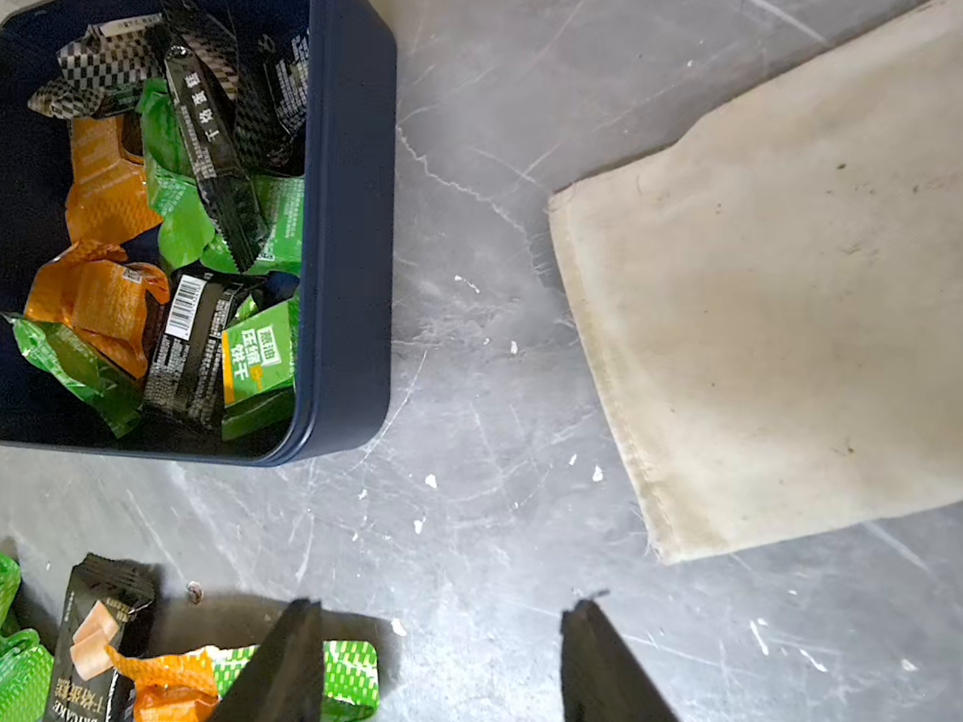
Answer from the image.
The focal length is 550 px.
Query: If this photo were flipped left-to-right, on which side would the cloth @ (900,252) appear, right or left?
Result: left
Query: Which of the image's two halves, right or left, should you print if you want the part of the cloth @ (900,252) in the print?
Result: right
